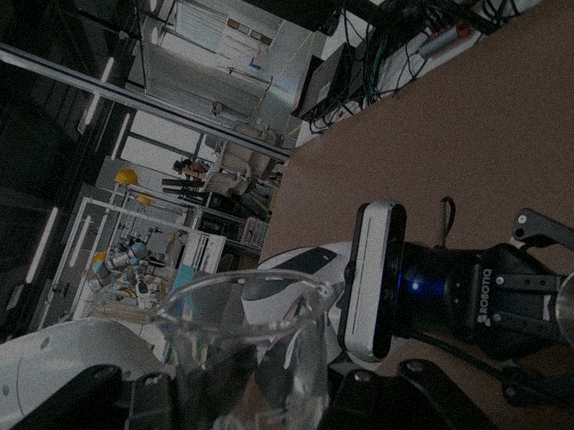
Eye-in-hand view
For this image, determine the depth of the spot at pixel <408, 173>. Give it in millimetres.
roughly 626 millimeters
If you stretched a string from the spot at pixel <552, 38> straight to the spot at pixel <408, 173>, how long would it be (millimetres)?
roughly 269 millimeters
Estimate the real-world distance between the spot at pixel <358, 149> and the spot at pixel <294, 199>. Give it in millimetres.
roughly 370 millimeters
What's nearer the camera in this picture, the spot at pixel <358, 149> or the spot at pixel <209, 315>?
the spot at pixel <209, 315>
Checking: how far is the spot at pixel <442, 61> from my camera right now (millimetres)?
roughly 640 millimeters
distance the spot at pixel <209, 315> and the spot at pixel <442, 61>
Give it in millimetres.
roughly 682 millimeters
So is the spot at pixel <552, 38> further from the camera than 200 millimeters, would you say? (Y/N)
Y
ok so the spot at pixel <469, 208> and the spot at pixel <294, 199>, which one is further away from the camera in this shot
the spot at pixel <294, 199>
